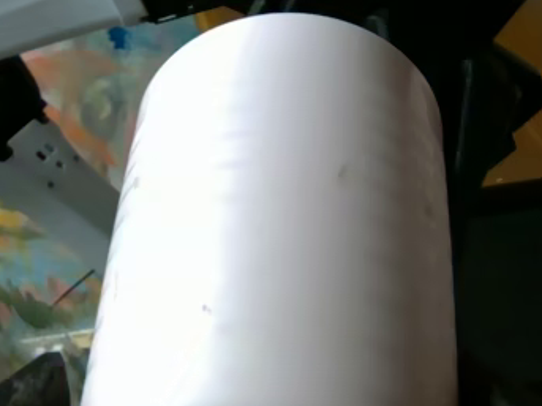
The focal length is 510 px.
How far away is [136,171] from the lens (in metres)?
0.098

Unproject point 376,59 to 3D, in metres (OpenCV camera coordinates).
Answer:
(0.021, -0.028, 0.100)

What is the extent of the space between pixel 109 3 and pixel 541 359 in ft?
1.560

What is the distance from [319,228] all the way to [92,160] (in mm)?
1085

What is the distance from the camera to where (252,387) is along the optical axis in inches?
2.66

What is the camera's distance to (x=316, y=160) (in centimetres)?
8.5

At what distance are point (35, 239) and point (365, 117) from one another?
4.237 feet

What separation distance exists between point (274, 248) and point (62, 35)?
0.248m

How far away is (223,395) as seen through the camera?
2.65 inches

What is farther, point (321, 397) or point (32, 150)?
point (32, 150)

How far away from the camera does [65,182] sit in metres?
0.391

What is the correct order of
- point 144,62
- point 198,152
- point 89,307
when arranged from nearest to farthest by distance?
point 198,152, point 144,62, point 89,307

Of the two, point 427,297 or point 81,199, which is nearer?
point 427,297

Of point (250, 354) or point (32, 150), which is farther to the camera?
point (32, 150)

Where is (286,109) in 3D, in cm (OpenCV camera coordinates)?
(0.3, -1.6, 9.0)

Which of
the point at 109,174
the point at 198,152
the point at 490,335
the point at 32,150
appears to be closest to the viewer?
the point at 198,152

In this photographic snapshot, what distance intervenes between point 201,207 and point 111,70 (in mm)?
985

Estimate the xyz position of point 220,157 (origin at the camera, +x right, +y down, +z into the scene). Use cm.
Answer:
(-0.9, -0.8, 8.6)

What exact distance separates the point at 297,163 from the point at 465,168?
0.068 metres

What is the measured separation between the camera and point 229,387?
0.068 metres

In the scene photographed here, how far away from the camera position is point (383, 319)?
0.248ft

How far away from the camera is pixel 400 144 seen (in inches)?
3.72

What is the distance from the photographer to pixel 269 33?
101 millimetres
